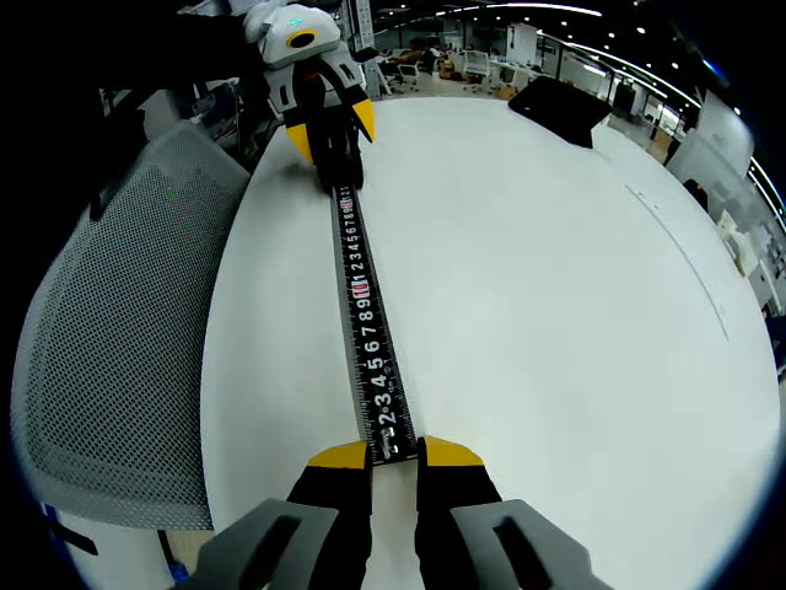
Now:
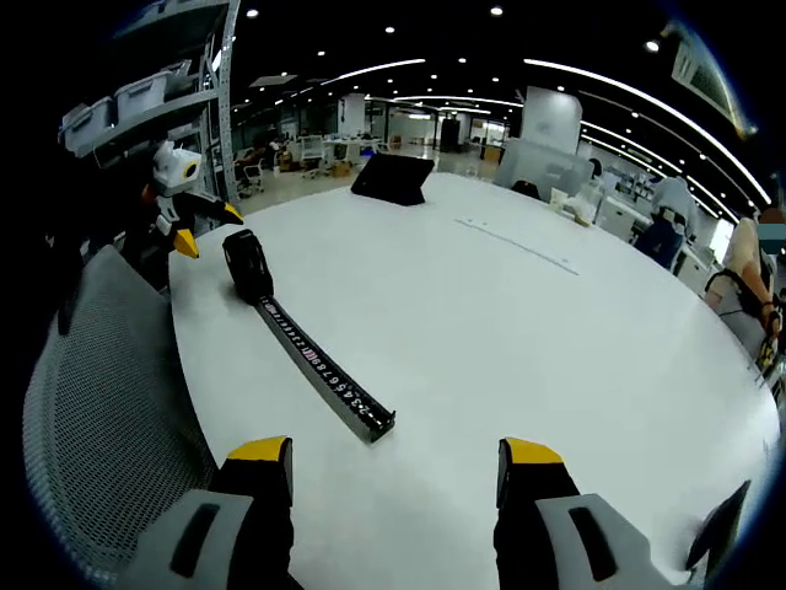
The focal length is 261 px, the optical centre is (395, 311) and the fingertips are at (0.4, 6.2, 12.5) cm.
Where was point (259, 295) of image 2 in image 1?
[340, 185]
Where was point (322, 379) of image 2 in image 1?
[352, 322]
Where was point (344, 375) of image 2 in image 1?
[384, 328]
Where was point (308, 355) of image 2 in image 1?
[356, 285]
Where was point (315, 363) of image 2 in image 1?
[358, 296]
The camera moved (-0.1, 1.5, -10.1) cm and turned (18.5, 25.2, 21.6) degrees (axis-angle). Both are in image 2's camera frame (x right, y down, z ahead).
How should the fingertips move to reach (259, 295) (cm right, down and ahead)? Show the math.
Match in image 1: (340, 185)
Lens distortion: too large to triangulate
Estimated depth ≈ 30.1 cm
Right of the camera ≈ -17.4 cm
Down from the camera ≈ -2.1 cm
From the fingertips = (right, down, depth) − fingertips = (-17.4, -2.1, 30.1) − (0.4, 6.2, 12.5) = (-17.8, -8.3, 17.6) cm
If I closed now, would that point be between the fingertips? no
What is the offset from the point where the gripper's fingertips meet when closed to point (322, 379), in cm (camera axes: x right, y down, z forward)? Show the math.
Match in image 1: (352, 322)
Lens distortion: small
With the camera's turn undone = (352, 322) rotated by (-18.5, -25.2, -21.6) degrees = (236, 468)
Disparity in y = 468 − 379 = 89 px
Pixels from centre = 468 − 311 = 157 px
Depth = (focal length × move down − pixels from centre × move ahead) / disparity = (261 × 1.5 − 157 × (-10.1)) / 89 = (391.5 − (-1585.7)) / 89 = 1977.2 / 89 = 22.2 cm
Right of the camera ≈ -6.6 cm
Down from the camera ≈ 6.0 cm
From the fingertips = (right, down, depth) − fingertips = (-6.6, 6.0, 22.2) − (0.4, 6.2, 12.5) = (-7.0, -0.2, 9.7) cm
If I closed now, would that point be between the fingertips? no
